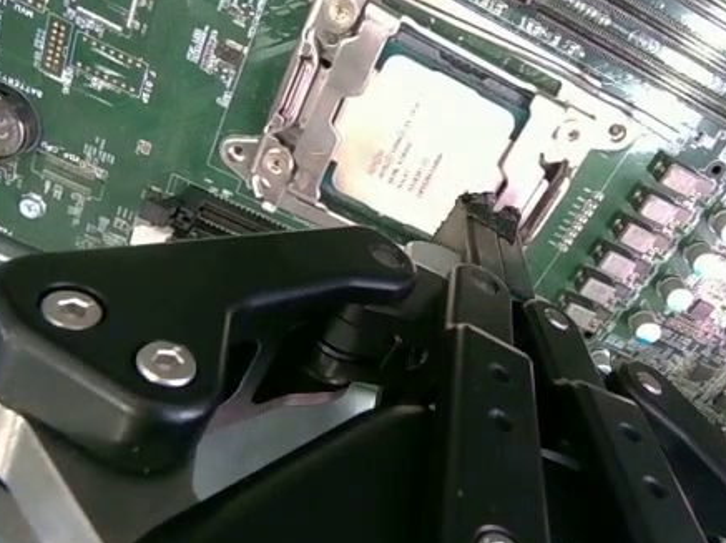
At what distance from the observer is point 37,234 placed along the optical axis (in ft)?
0.73

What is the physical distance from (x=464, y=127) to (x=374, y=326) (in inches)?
3.38

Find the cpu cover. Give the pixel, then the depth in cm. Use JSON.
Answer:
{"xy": [294, 103], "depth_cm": 18.2}

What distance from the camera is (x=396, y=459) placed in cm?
7.9

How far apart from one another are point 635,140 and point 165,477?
0.512 ft

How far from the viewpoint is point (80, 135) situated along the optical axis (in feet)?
0.66

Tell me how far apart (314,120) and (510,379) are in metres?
0.11

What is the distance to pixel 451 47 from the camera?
0.559 feet

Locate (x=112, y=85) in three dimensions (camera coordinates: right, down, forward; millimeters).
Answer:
(-70, -52, 193)

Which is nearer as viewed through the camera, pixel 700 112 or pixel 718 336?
pixel 700 112

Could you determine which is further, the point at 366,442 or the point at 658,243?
the point at 658,243

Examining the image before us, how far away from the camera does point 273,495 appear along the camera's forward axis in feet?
0.22

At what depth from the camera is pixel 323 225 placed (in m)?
0.20

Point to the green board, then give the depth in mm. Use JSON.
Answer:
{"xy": [148, 85], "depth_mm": 192}

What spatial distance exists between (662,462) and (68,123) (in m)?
0.18

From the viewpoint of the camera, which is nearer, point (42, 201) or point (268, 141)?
point (268, 141)

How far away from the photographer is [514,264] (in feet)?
0.46

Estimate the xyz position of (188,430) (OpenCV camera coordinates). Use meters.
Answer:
(-0.018, 0.017, 0.072)

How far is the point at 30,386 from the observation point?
7.2 centimetres
